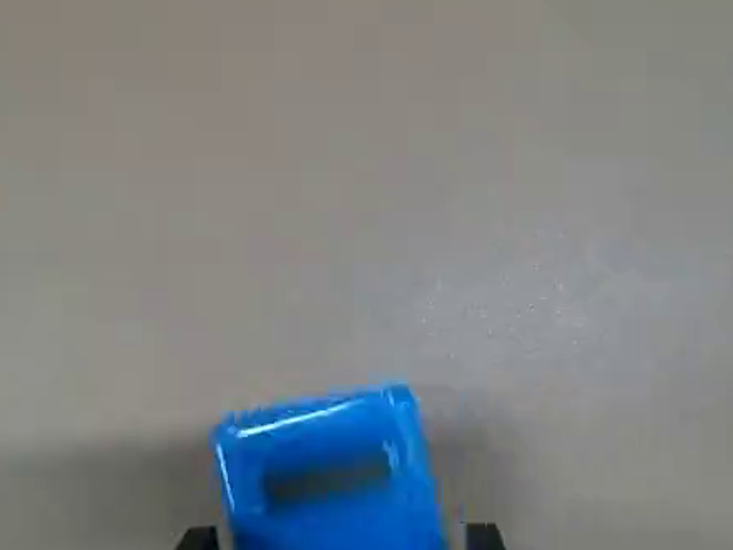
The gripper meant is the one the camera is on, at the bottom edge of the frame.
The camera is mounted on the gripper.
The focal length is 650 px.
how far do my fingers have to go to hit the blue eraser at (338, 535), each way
2 millimeters left, 4 millimeters up and 4 millimeters back
